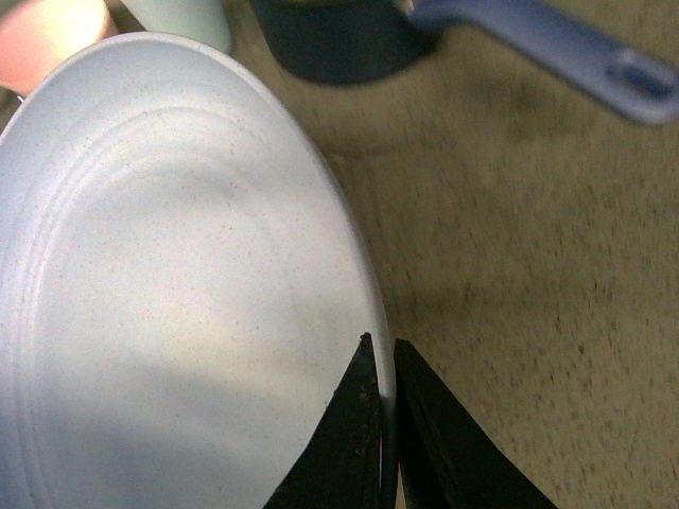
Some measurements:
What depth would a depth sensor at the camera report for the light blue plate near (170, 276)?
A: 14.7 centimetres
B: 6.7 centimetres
A
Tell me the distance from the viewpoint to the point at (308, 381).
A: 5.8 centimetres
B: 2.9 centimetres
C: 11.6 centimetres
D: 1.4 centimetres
C
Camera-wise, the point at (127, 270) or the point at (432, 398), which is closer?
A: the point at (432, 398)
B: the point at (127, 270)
A
